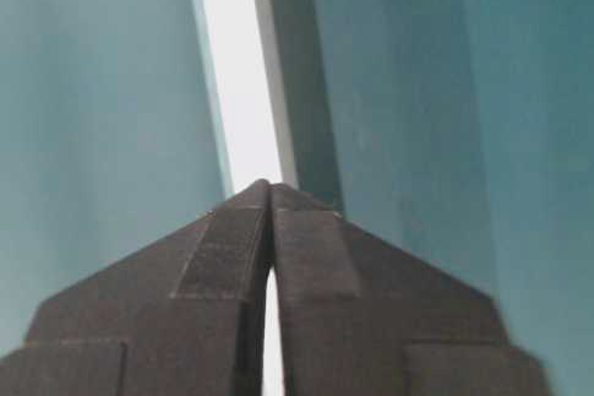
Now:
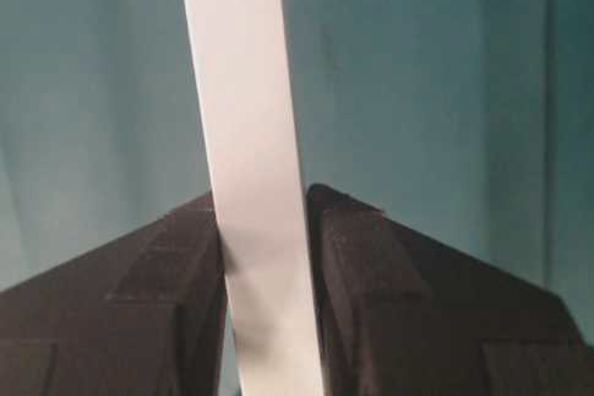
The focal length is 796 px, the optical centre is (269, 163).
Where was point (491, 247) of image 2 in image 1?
out of view
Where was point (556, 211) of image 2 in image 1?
out of view
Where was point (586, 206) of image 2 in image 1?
out of view
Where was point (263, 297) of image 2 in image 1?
out of view
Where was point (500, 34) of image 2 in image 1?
out of view
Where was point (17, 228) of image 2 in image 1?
out of view
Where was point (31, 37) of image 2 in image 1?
out of view
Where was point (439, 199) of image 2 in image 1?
out of view
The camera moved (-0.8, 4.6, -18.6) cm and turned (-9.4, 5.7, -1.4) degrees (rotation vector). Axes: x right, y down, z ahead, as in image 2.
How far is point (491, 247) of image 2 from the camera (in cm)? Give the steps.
Same point in image 1: out of view, so can't triangulate
Depth by eye ≈ 49.5 cm
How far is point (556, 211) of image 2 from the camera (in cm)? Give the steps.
Same point in image 1: out of view, so can't triangulate
Depth by eye ≈ 48.3 cm
